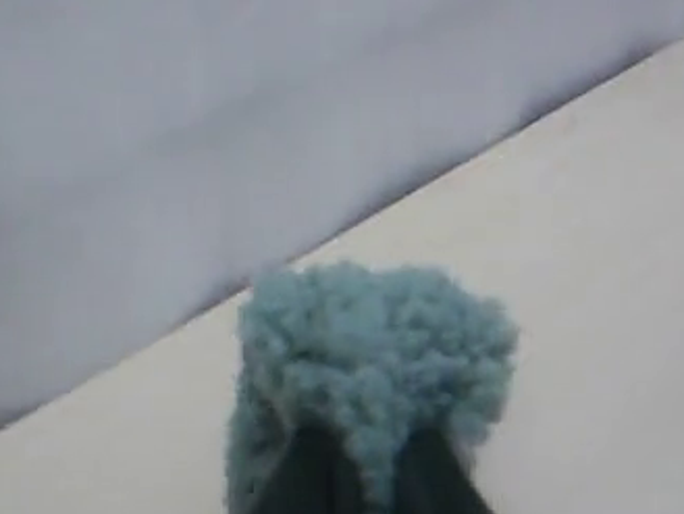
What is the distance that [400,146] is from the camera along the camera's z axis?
0.687m

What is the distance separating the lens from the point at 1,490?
56.5cm

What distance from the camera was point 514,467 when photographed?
516 millimetres

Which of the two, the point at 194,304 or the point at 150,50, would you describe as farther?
the point at 194,304

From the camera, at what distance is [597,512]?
48.8cm

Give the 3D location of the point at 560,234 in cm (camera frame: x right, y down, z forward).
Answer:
(14.0, -1.5, 65.3)

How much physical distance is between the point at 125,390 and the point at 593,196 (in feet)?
1.069

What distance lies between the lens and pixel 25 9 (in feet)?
1.593

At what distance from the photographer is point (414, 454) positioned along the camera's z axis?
0.108 m

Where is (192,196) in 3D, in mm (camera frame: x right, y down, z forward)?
(-87, -35, 601)

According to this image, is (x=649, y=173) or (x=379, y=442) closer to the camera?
(x=379, y=442)

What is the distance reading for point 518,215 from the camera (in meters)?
0.674

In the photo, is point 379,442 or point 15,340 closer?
point 379,442

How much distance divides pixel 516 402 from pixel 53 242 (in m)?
0.265

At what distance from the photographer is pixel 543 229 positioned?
2.162 feet

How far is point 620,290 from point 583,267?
30 millimetres
